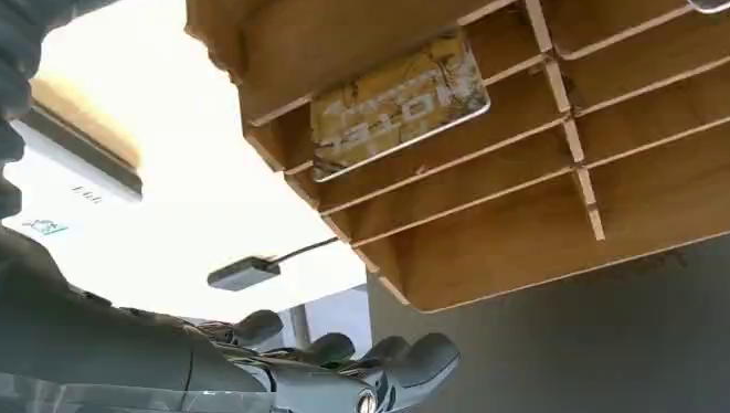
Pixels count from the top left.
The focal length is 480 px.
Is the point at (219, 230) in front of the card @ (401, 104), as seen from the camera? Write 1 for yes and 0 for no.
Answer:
0
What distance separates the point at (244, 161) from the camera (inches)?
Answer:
about 13.5 inches
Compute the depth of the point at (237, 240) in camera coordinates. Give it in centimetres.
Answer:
about 46.9 centimetres
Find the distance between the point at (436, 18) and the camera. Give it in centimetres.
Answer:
about 15.1 centimetres
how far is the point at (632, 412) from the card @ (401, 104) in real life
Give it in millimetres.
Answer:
about 238 millimetres
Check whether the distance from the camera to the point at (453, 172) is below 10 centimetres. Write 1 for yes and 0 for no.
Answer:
0
